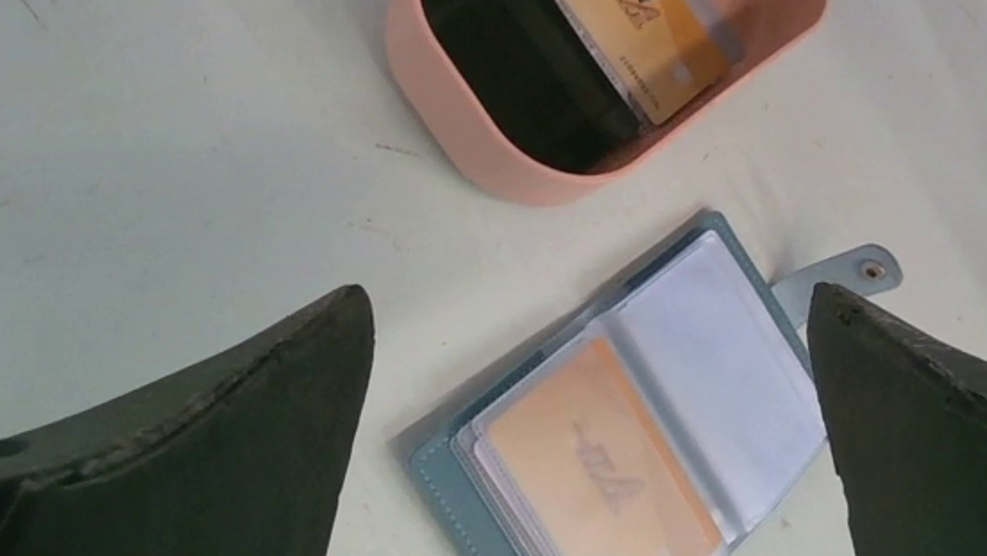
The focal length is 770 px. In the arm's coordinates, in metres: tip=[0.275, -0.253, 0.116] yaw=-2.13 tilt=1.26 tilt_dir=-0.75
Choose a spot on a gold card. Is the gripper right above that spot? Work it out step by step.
Gold card: pixel (580, 444)
Where the gripper would land: (415, 366)
Error right in the picture ≈ 0.053 m
Error up in the picture ≈ -0.024 m
Picture right, in the arm's axes = (cos(yaw), sin(yaw)) = (cos(-2.13), sin(-2.13)) = (-0.531, -0.848)
Picture up, in the arm's axes = (-sin(yaw), cos(yaw)) = (0.848, -0.531)
Move = error right × picture right + error up × picture up = 0.053 × (-0.531, -0.848) + (-0.024) × (0.848, -0.531) = (-0.048, -0.032) m
Target = tip + move = (0.275, -0.253) + (-0.048, -0.032) = (0.227, -0.285) m
Length of the move = √((-0.048)² + (-0.032)²) = 0.058 m
Lined up (within 0.02 m)? 0.058 ≥ 0.02, so no
